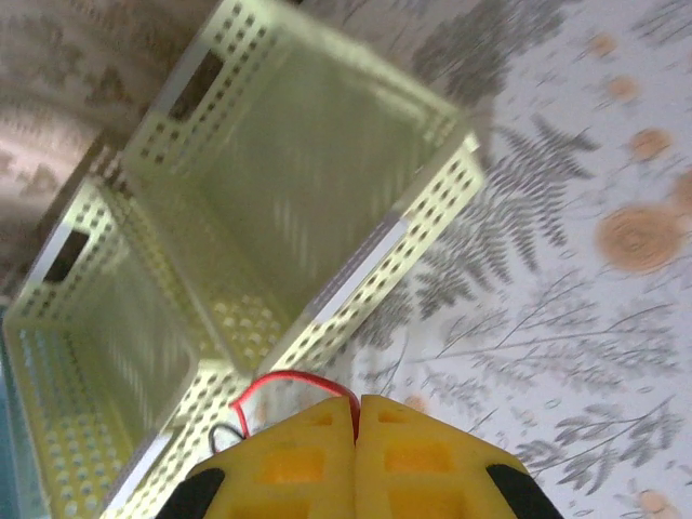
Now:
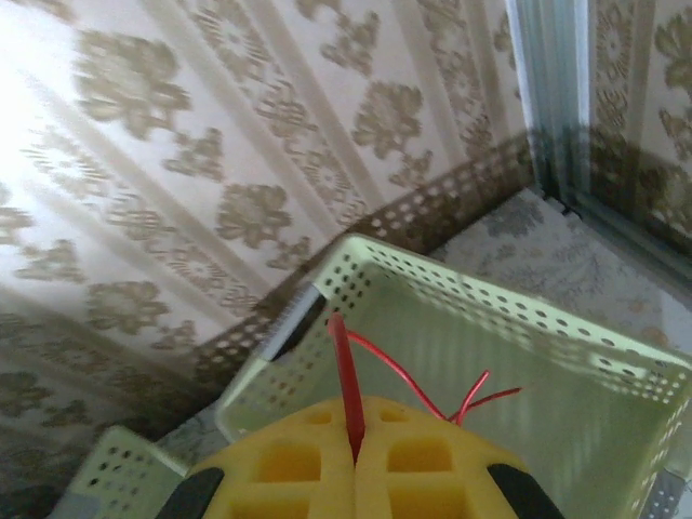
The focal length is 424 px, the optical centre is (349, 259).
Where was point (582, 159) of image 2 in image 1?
out of view
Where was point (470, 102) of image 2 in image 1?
out of view
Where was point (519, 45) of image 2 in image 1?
out of view
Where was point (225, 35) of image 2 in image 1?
out of view
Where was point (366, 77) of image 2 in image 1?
out of view
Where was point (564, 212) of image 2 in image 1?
out of view
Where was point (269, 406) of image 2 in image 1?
[202, 132]
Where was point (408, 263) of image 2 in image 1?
out of view
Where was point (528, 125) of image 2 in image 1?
out of view
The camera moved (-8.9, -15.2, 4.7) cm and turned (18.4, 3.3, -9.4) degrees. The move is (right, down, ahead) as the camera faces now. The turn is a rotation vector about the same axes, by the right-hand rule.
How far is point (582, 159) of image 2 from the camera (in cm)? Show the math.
Same point in image 1: out of view, so can't triangulate
Depth ≈ 42.8 cm
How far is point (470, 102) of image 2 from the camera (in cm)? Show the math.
Same point in image 1: out of view, so can't triangulate
Depth ≈ 37.8 cm
